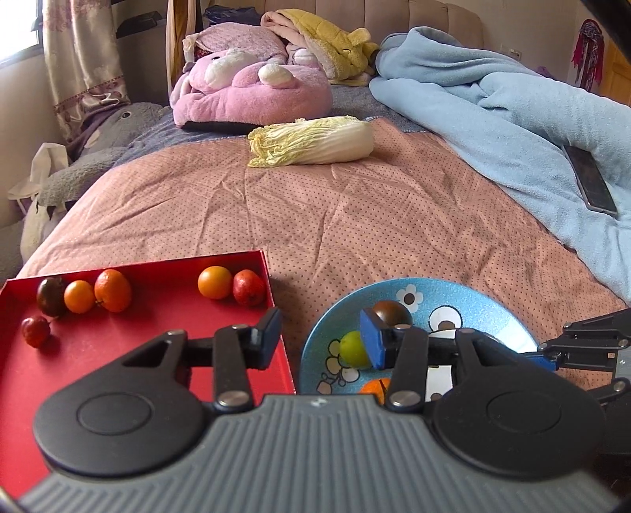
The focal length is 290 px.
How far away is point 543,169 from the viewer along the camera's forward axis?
367 mm

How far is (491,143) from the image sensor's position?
0.42 metres

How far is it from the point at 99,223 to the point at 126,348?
8.57 inches

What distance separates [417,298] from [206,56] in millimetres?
697

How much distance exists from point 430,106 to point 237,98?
0.40 meters

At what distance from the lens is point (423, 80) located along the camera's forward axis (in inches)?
28.63

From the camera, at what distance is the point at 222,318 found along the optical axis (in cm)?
24.2

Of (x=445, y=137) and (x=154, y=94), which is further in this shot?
(x=154, y=94)

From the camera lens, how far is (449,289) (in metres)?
0.26

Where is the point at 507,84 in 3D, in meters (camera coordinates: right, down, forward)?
(0.390, -0.330, 0.452)

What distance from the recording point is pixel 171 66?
1.03 metres

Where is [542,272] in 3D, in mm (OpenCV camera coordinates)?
(292, 39, 302)

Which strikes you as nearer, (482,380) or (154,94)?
(482,380)

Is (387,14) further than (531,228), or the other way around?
(387,14)

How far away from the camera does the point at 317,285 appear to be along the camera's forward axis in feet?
0.91

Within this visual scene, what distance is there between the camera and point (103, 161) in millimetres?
698

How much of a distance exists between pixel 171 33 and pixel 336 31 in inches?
29.25

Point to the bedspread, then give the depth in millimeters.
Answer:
(355, 220), 354 millimeters

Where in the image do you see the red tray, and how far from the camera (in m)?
(125,334), 0.212 m
